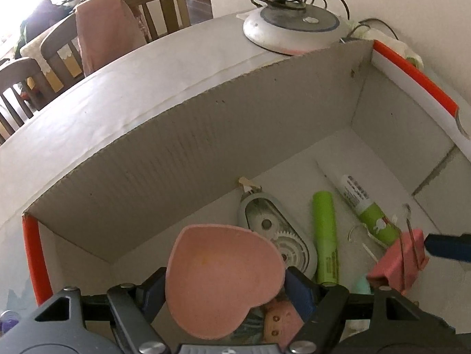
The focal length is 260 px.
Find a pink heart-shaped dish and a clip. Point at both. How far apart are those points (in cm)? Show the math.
Pink heart-shaped dish: pixel (224, 277), depth ≈ 14.0 cm
Clip: pixel (395, 267), depth ≈ 13.7 cm
Difference across the image ≈ 11.1 cm
Depth difference = 14.0 - 13.7 = 0.3 cm
Total distance = sqrt(difference across the image^2 + depth difference^2) = sqrt(11.1^2 + 0.3^2) = 11.1 cm
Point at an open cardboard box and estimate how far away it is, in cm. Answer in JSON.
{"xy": [196, 136], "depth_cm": 14.8}
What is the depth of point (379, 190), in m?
0.205
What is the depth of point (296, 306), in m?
0.116
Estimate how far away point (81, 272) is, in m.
0.141
